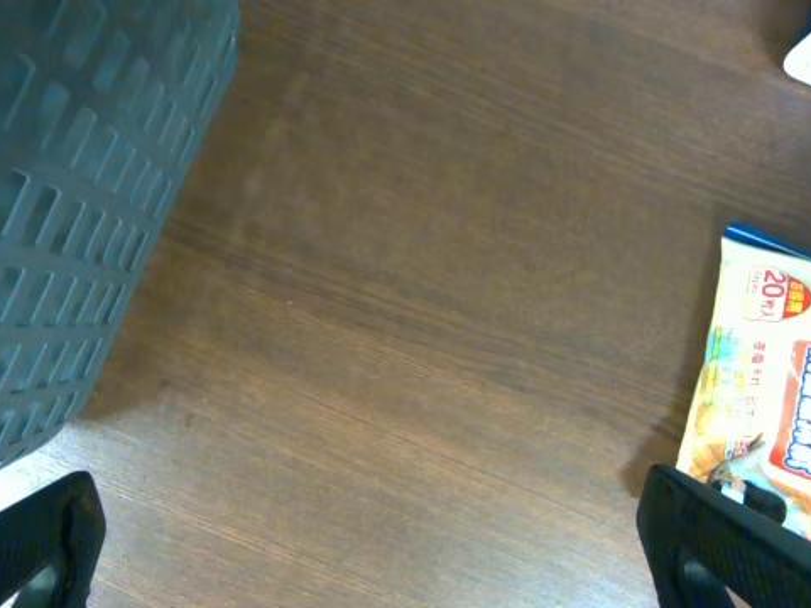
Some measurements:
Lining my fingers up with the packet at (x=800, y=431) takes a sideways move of 28.0 centimeters to the right.
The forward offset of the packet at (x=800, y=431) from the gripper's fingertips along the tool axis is 21.3 centimeters.
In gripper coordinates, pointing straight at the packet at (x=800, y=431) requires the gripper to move down.
